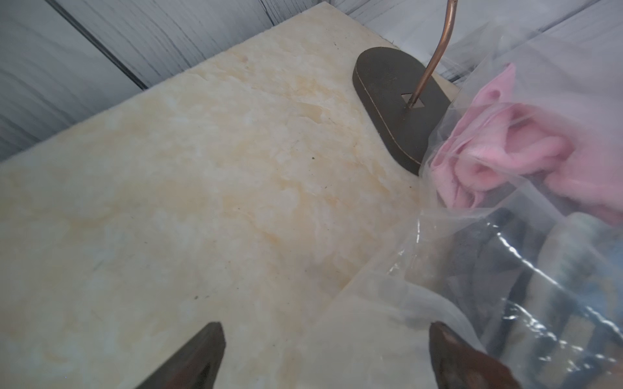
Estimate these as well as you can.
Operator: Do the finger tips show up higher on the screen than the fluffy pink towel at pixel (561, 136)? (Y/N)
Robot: N.
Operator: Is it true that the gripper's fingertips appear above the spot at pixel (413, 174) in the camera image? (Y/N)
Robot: N.
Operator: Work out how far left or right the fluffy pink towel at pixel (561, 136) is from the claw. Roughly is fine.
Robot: Estimate: 8 inches right.
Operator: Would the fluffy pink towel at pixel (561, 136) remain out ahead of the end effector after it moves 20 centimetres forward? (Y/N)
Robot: N
